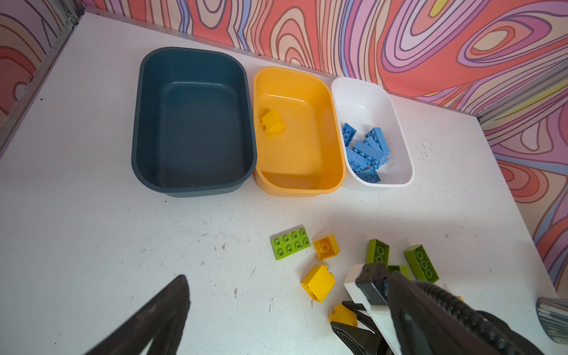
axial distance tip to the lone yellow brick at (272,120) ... 33.2 cm.
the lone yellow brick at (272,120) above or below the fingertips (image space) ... Above.
